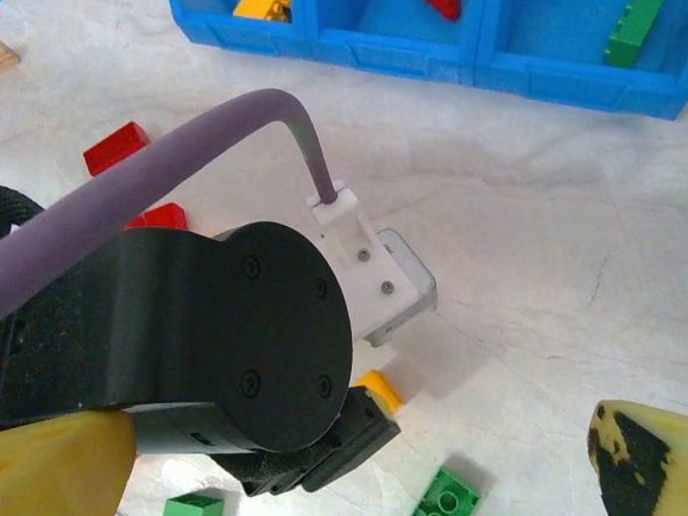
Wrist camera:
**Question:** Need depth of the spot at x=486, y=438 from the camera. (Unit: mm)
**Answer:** 332

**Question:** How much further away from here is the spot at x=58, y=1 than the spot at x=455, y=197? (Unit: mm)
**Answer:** 219

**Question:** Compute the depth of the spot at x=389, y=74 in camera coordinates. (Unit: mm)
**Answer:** 421

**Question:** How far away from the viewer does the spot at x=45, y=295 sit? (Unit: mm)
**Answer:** 108

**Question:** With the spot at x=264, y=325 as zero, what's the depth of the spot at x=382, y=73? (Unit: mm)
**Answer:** 312

